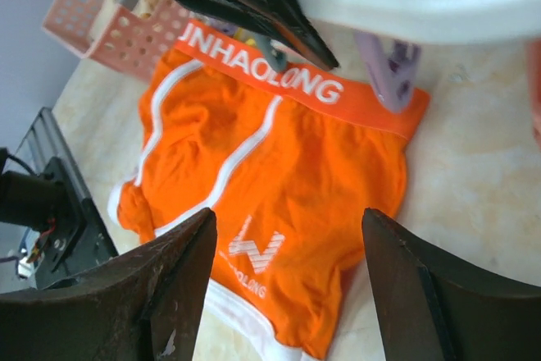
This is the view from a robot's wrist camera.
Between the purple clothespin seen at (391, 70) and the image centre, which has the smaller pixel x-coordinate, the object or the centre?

the centre

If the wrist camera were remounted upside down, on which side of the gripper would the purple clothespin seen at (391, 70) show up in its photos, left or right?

left

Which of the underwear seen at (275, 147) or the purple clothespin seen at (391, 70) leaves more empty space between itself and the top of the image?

the underwear

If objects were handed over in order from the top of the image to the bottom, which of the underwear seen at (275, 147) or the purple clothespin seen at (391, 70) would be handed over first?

the purple clothespin

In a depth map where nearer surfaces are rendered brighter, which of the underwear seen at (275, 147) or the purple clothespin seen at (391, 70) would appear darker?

the underwear

